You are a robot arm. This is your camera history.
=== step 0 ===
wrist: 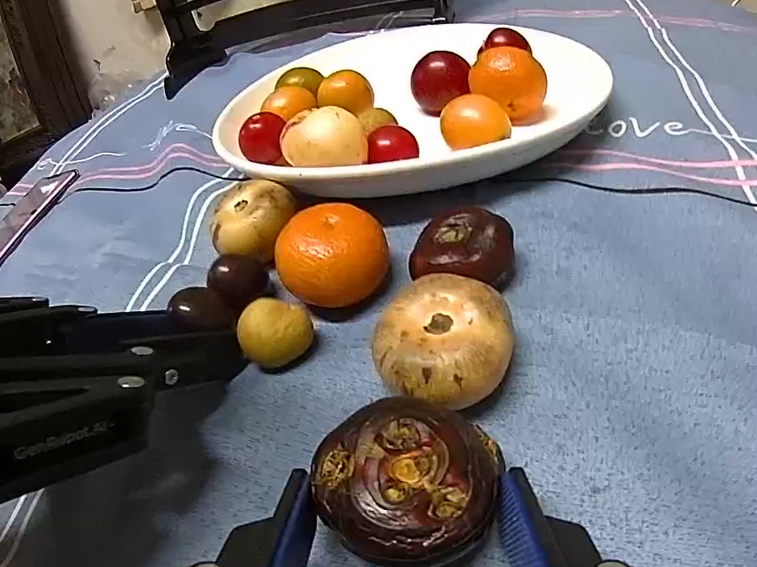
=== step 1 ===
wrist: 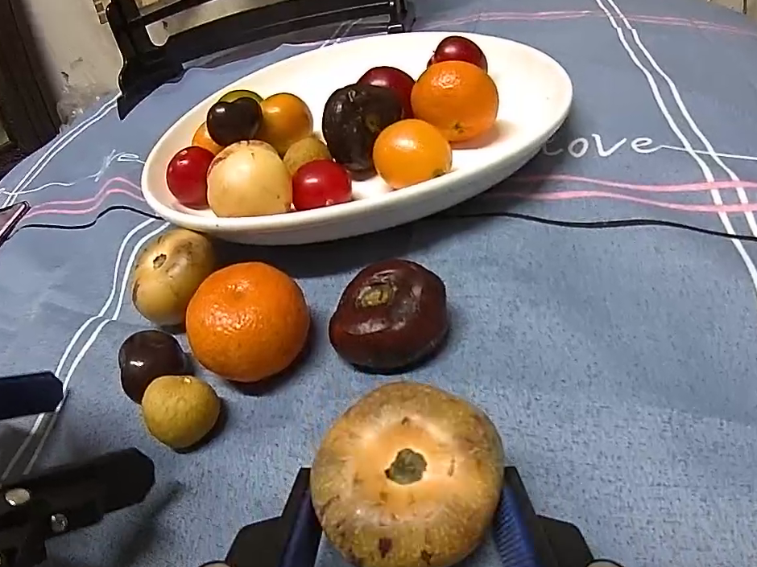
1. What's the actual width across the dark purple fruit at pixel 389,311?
Roughly 4.0 cm.
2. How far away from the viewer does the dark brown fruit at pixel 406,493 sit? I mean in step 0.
Around 10.7 cm.
